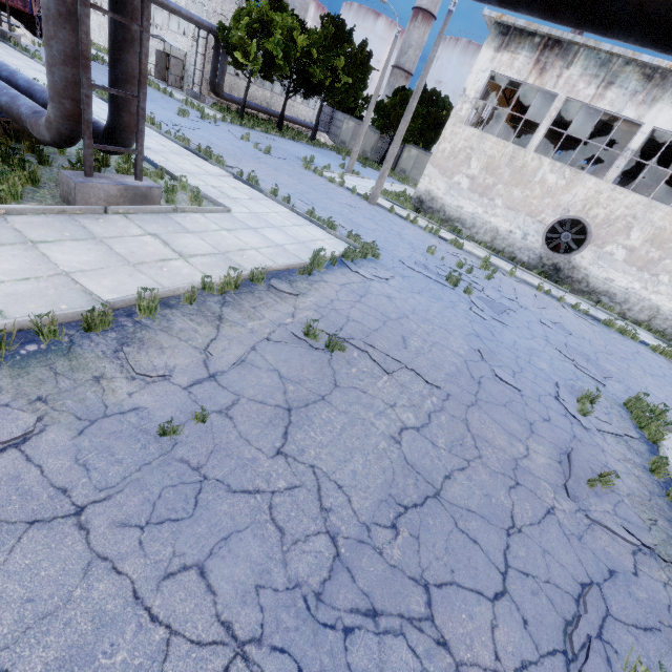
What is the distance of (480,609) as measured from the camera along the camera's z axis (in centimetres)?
329

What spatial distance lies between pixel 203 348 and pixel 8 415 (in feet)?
6.97

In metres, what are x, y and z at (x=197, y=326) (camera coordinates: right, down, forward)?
(-2.13, -0.15, 5.18)

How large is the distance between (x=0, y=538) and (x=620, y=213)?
23.6m

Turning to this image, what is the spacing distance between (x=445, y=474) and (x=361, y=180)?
2553 cm

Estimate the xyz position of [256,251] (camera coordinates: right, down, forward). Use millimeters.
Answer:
(-1934, -2062, 8195)

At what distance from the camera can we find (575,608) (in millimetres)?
3666

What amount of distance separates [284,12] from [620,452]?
3244cm

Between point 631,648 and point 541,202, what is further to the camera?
point 541,202

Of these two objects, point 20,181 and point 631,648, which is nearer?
point 631,648

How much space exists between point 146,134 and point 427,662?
678 inches

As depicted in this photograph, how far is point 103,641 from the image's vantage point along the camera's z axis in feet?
7.38

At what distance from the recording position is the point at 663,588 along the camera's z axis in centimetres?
432

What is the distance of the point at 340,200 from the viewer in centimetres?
1688

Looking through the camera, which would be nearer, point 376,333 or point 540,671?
point 540,671

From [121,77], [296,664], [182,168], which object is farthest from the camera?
[182,168]

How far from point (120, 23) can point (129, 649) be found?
29.6 feet

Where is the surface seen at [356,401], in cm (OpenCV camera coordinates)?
(31, 99, 509)

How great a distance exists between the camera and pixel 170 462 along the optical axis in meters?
3.36

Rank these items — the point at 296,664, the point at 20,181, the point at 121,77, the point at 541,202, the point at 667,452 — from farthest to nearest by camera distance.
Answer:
the point at 541,202 → the point at 667,452 → the point at 121,77 → the point at 20,181 → the point at 296,664

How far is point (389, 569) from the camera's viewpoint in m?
3.29

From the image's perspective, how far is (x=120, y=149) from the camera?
682cm

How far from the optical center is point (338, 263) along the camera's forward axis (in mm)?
9586
